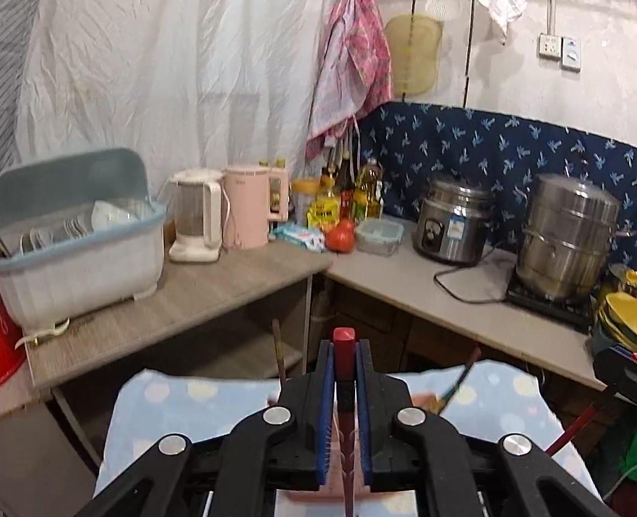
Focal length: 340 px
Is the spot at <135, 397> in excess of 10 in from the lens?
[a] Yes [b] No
[a] Yes
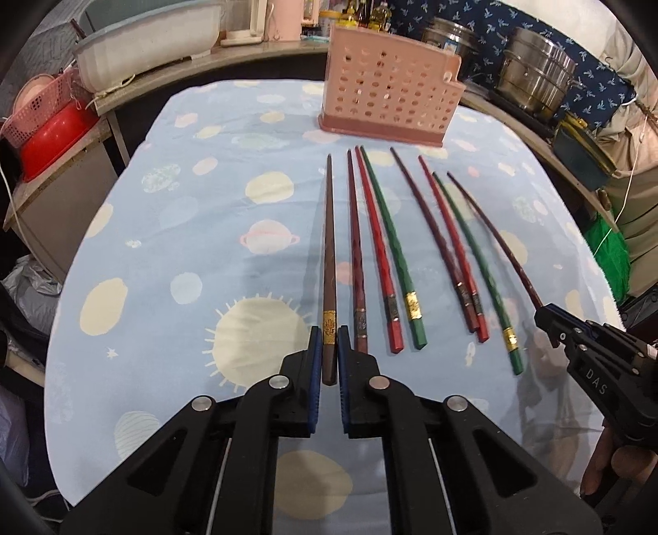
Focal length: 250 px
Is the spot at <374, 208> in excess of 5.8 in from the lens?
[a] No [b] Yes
[b] Yes
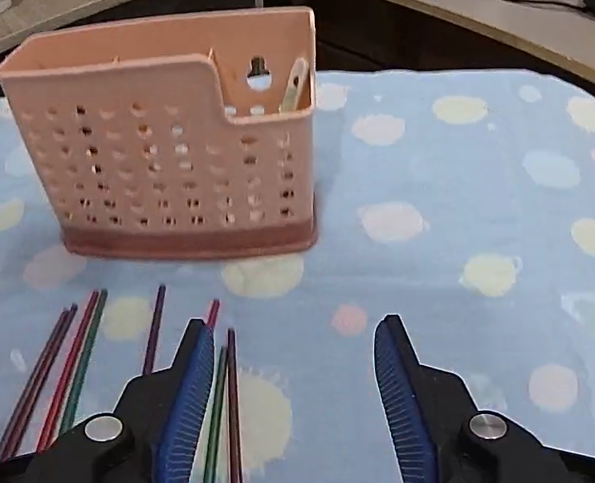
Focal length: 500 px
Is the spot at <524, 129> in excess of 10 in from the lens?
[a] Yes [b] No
[a] Yes
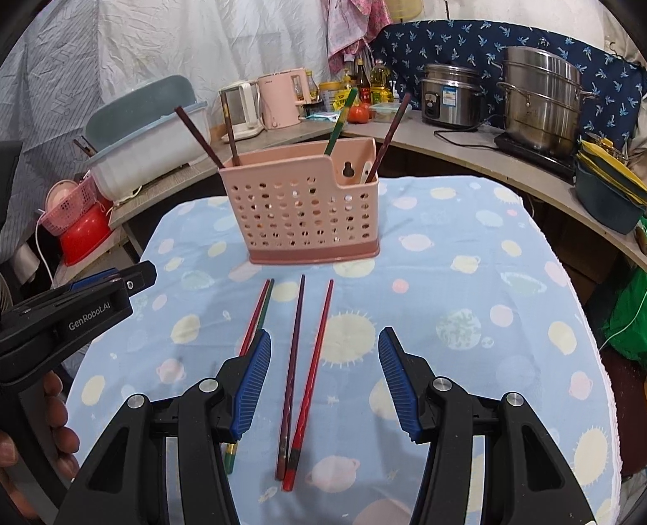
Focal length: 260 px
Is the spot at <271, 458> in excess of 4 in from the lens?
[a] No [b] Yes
[b] Yes
